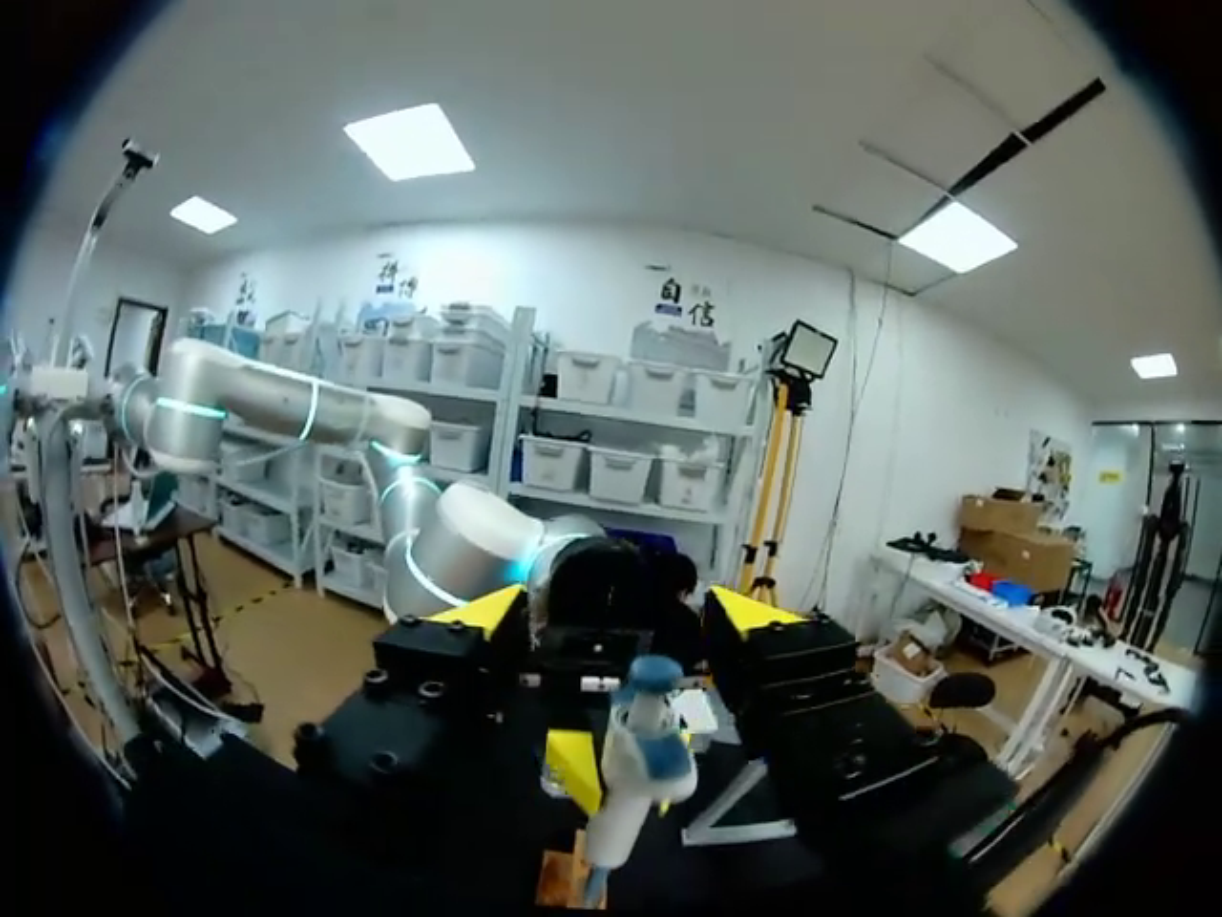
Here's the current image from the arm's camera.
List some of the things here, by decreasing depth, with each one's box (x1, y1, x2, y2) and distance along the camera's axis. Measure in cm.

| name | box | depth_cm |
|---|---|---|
| white plastic storage bin | [330, 539, 369, 588] | 192.9 |
| white plastic storage bin | [430, 420, 491, 472] | 187.9 |
| white plastic storage bin | [432, 332, 504, 388] | 185.8 |
| white plastic storage bin | [382, 336, 433, 384] | 185.4 |
| white plastic storage bin | [340, 332, 386, 384] | 185.3 |
| white plastic storage bin | [628, 361, 687, 416] | 185.0 |
| white plastic storage bin | [319, 478, 372, 525] | 184.3 |
| white plastic storage bin | [693, 371, 752, 424] | 182.0 |
| yellow tripod | [737, 374, 811, 606] | 181.9 |
| white plastic storage bin | [558, 350, 621, 405] | 181.5 |
| white plastic storage bin | [521, 434, 586, 491] | 178.9 |
| white plastic storage bin | [659, 458, 724, 512] | 177.7 |
| white plastic storage bin | [588, 445, 655, 504] | 175.8 |
| white plastic storage bin | [871, 646, 945, 705] | 160.1 |
| yellow object | [544, 730, 601, 816] | 13.4 |

